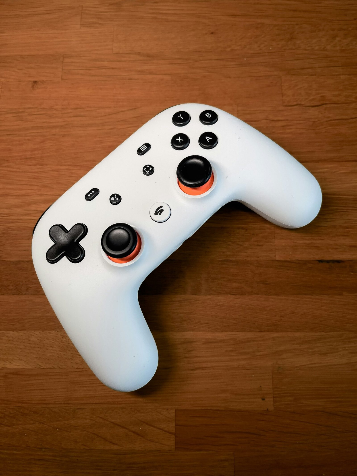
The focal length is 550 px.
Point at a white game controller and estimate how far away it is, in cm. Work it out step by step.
Position in the image: (154, 225)
Edges: (58, 318), (251, 127)
Size in pixels = sqrt((251 - 58)**2 + (318 - 127)**2) = 272 px
True size ~ 15.2 cm
Depth = focal length * true size / size in pixels = 550 * 15.2 / 272 = 30.7 cm
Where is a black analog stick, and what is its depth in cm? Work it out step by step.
Position in the image: (119, 240)
Edges: (104, 251), (134, 230)
Size in pixels = sqrt((134 - 104)**2 + (251 - 230)**2) = 37 px
True size ~ 1.9 cm
Depth = focal length * true size / size in pixels = 550 * 1.9 / 37 = 28.2 cm
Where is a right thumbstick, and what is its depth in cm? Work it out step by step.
Position in the image: (194, 175)
Edges: (192, 155), (197, 194)
Size in pixels = sqrt((197 - 192)**2 + (194 - 155)**2) = 39 px
True size ~ 2.1 cm
Depth = focal length * true size / size in pixels = 550 * 2.1 / 39 = 29.6 cm
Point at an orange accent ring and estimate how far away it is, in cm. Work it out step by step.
Position in the image: (197, 188)
Edges: (182, 191), (212, 183)
Size in pixels = sqrt((212 - 182)**2 + (191 - 183)**2) = 31 px
True size ~ 1.7 cm
Depth = focal length * true size / size in pixels = 550 * 1.7 / 31 = 30.2 cm
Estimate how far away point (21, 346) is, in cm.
34.7
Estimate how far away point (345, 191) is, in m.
0.358
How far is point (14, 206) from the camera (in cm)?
36.7
